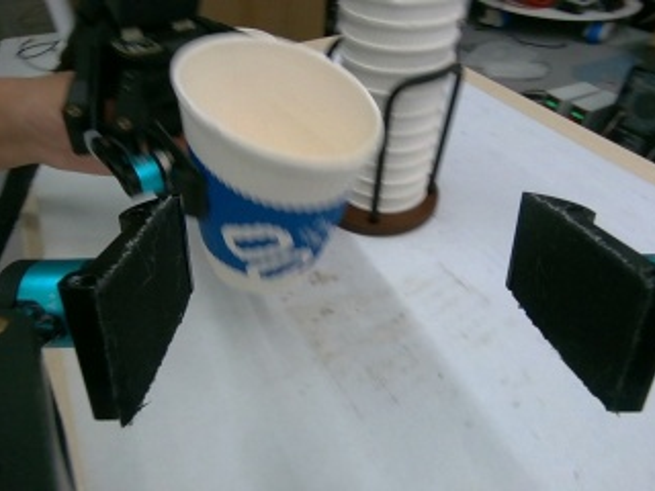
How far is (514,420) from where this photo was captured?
253 mm

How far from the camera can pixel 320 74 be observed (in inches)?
8.02

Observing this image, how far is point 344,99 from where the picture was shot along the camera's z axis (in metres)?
0.199

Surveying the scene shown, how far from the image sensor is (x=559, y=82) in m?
2.170

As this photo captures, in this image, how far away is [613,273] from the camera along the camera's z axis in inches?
3.01

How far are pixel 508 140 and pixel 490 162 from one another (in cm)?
5.4

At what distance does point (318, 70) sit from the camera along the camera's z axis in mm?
204

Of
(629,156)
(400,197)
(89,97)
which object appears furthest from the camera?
(629,156)

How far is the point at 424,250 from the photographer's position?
35.0 centimetres

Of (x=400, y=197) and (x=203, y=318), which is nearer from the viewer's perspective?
(x=203, y=318)

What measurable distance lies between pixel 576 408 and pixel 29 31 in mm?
2783

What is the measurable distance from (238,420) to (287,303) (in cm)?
8.7

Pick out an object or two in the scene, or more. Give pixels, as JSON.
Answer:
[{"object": "wire holder", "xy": [389, 217]}, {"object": "held cup", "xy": [277, 131]}]

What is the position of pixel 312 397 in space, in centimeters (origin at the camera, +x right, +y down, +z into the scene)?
(-0.9, 8.9, 25.8)

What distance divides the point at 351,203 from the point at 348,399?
0.165 meters

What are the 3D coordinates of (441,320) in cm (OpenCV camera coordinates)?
(7.6, 5.0, 30.1)

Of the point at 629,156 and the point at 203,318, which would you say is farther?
the point at 629,156

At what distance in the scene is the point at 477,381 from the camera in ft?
0.883
